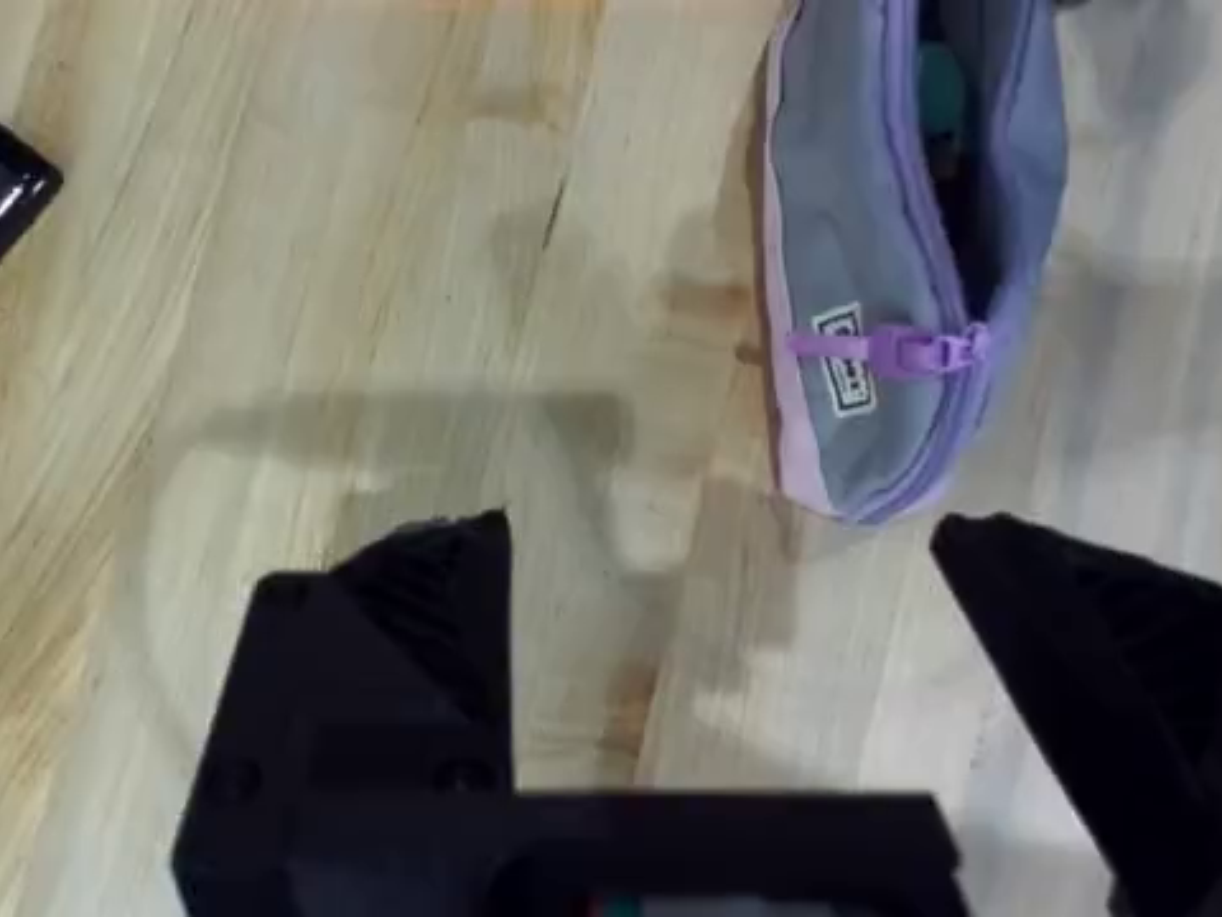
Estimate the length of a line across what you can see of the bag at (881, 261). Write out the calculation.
Real size: about 10.0 cm
Edges: (765, 261), (1042, 261)
Apparent size = 1042 - 765 = 277 px
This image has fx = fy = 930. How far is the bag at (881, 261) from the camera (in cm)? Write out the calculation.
Distance = focal length * real size / apparent size = 930 * 10.0 / 277 = 33.6 cm
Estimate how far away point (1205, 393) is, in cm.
40.2
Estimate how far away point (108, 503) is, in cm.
38.0
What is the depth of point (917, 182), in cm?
30.9
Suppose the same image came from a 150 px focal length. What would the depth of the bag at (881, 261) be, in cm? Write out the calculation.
Distance = focal length * real size / apparent size = 150 * 10.0 / 277 = 5.4 cm
